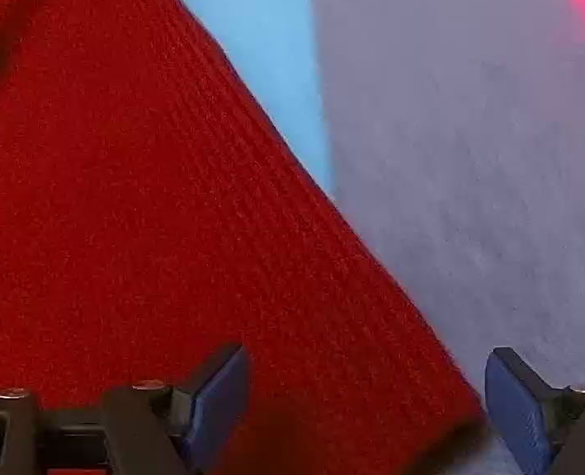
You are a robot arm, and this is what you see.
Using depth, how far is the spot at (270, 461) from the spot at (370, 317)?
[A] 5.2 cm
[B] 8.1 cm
[A]
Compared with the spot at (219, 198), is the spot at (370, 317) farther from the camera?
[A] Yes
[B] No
[B]
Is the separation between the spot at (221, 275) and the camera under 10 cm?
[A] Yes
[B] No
[B]
